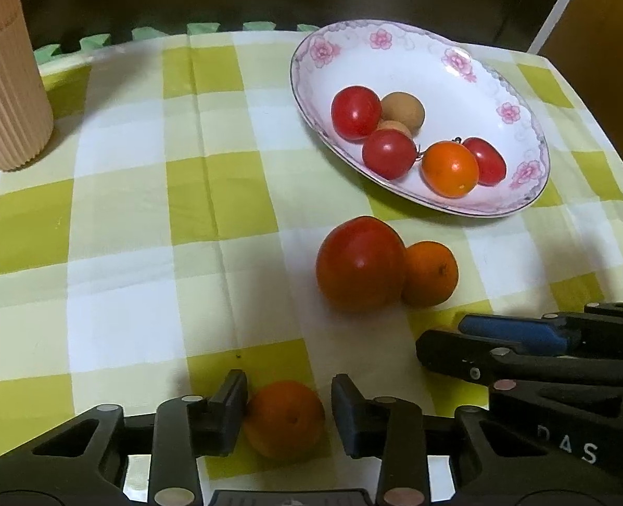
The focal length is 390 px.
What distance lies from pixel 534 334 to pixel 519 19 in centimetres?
33.6

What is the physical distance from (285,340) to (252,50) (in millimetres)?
219

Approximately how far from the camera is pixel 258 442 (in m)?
0.133

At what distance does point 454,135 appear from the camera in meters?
0.254

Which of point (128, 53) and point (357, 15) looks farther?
point (357, 15)

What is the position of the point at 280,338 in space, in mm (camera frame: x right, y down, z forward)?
(-14, 39, 175)

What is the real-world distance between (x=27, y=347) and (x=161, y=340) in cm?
6.9

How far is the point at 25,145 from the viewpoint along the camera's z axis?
0.582ft

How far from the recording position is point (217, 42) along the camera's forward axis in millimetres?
265

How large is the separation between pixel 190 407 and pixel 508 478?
3.25 inches

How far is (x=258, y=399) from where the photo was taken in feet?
0.450

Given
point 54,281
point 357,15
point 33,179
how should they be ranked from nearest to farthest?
point 54,281, point 33,179, point 357,15

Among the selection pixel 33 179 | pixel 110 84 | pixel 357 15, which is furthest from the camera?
pixel 357 15

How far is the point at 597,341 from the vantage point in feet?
0.432

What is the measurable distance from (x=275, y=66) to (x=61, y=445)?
26.6 centimetres

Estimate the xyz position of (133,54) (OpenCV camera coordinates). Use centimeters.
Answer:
(-13.1, -15.5, 24.6)

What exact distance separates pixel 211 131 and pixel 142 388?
15.3 cm

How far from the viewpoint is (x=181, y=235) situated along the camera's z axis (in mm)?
189

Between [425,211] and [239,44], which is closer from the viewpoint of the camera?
[425,211]

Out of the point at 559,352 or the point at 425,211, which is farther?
the point at 425,211

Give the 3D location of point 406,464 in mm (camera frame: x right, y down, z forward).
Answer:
(20, 42, 69)

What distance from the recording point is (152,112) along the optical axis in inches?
8.81

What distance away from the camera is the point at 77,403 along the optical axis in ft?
0.460
